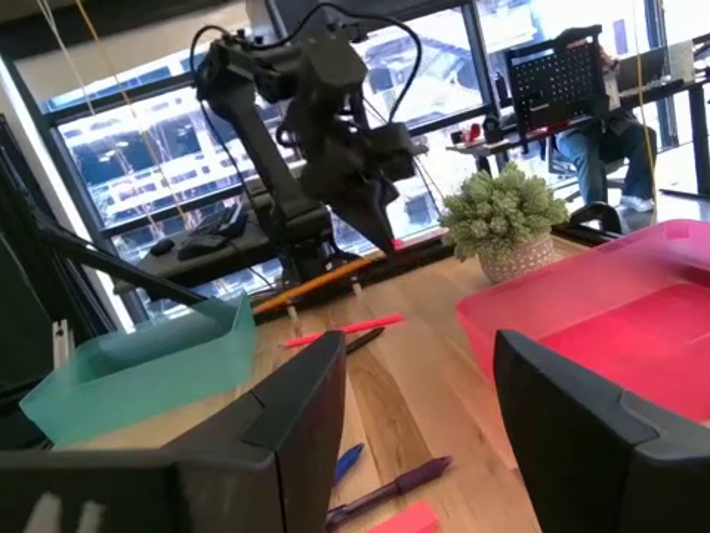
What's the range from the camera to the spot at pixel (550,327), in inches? 18.4 in
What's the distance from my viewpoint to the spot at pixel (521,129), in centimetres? 232.9 cm
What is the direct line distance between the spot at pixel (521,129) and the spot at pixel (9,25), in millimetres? 3169 mm
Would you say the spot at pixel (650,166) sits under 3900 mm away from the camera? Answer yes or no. Yes
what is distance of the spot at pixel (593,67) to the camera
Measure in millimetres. 2295 mm
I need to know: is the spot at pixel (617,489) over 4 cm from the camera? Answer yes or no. Yes
